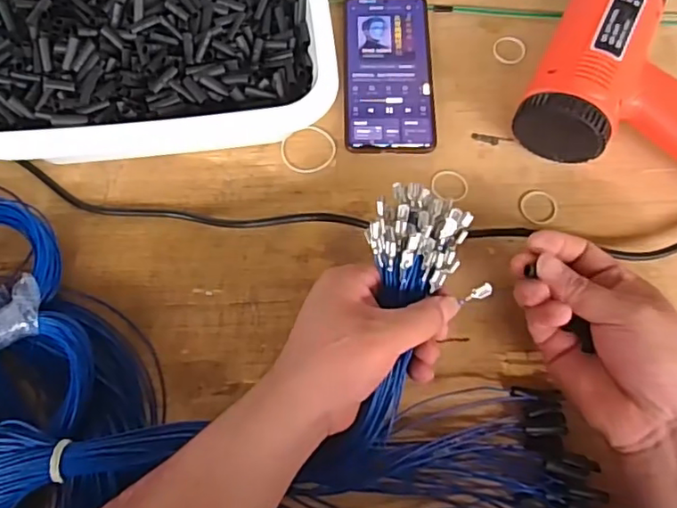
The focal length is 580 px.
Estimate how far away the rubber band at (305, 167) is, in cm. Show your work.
Opposite edges: (280, 150), (336, 150)
True span ~ 4.9 cm
Span in the image = 336 - 280 = 56 px
Distance from the camera = focal length * true span / span in the image = 580 * 4.9 / 56 = 50.8 cm
